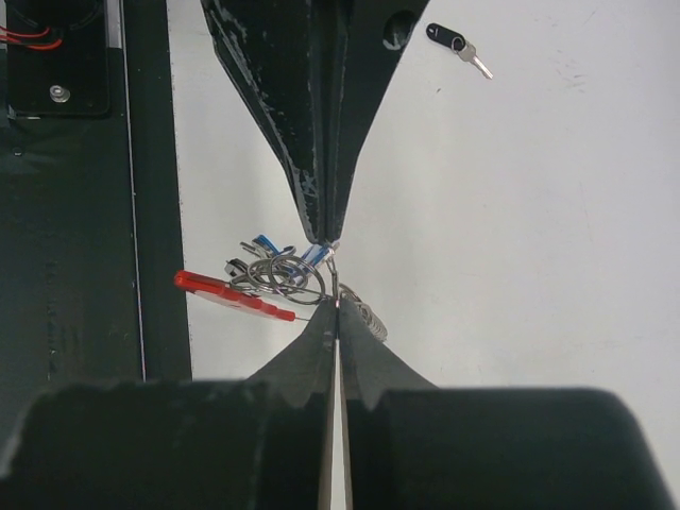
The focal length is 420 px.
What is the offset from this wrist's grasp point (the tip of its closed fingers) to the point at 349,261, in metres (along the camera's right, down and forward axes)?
(0.009, -0.016, 0.237)

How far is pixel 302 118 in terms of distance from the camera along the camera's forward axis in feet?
0.358

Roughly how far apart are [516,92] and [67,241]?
48.1cm

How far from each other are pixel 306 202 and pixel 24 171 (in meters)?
0.299

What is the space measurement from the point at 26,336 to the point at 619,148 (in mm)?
647

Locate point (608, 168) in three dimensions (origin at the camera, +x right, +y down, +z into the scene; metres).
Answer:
(0.326, -0.113, 0.501)

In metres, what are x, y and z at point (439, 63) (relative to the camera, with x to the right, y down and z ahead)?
(0.108, -0.217, 0.453)

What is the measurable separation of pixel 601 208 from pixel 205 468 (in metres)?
0.564

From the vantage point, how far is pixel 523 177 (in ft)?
1.514

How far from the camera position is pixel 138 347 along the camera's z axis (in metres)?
0.325

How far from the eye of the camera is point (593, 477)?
2.9cm

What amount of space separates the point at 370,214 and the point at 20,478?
0.380 m

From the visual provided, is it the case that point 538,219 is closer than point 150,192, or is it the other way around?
point 150,192

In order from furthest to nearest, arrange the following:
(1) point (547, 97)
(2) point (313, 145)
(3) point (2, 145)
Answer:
(1) point (547, 97), (3) point (2, 145), (2) point (313, 145)

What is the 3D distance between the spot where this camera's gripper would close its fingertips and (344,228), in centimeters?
24.6

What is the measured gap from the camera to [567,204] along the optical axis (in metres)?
0.474

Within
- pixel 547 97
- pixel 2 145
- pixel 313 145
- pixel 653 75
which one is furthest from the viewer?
pixel 653 75

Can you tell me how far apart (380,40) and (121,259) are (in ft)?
0.988

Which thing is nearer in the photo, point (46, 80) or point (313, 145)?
point (313, 145)

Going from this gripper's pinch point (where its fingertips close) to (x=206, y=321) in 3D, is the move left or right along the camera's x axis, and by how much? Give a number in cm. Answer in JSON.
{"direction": "left", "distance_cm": 11.0}

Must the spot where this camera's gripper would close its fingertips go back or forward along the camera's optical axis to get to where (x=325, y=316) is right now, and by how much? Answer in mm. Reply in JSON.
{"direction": "back", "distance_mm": 24}

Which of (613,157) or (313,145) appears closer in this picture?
(313,145)

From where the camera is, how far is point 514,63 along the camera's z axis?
48.4 centimetres

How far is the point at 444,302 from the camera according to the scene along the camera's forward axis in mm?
410

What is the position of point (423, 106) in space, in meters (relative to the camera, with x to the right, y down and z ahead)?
(0.087, -0.163, 0.438)

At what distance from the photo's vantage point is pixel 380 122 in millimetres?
420

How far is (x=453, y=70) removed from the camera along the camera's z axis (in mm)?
457
